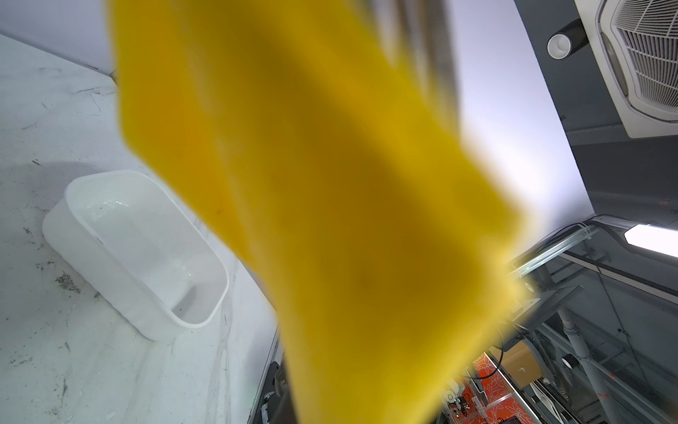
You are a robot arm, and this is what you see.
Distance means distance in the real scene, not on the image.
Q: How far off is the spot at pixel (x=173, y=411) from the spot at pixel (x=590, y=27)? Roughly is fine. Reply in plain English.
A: Estimated: 2414 mm.
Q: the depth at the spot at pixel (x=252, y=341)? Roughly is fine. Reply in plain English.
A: The spot at pixel (x=252, y=341) sits about 524 mm away.
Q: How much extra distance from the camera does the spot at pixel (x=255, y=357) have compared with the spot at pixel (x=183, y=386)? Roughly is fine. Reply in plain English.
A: Approximately 162 mm.
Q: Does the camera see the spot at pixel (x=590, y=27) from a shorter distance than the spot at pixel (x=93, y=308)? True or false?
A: false
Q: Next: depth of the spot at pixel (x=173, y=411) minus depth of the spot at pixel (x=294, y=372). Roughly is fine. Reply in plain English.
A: by 248 mm
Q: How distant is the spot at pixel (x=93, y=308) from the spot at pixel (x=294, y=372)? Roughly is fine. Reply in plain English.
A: Just about 373 mm.
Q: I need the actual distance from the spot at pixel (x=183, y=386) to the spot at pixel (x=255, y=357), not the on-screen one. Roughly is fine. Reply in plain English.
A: 179 mm or so.
